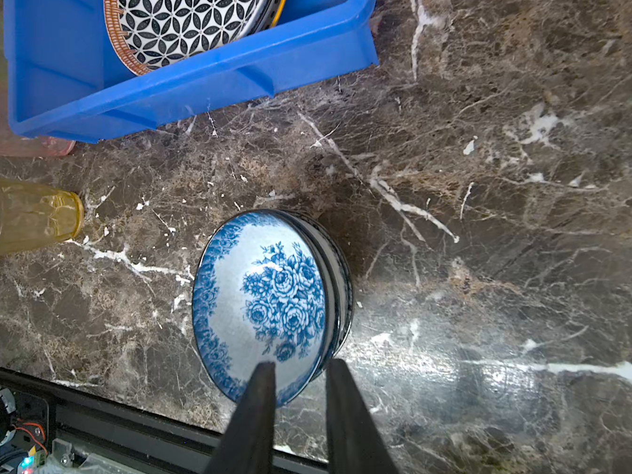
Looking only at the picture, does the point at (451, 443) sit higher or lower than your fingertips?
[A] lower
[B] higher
A
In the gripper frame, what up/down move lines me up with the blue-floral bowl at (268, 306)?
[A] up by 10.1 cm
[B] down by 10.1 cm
B
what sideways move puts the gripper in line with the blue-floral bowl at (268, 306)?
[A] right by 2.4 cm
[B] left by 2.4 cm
B
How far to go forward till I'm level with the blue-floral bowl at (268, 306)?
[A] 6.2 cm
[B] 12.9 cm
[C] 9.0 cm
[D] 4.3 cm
B
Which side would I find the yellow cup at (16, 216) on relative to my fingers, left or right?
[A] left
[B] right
A
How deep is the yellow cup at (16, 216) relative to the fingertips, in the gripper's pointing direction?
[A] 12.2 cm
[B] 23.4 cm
B
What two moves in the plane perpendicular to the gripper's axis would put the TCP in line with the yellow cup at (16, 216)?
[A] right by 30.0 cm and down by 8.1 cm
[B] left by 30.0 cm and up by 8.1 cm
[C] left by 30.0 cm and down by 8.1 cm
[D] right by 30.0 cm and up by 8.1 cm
C
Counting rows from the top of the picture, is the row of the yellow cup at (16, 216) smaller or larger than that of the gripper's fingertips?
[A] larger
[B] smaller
B
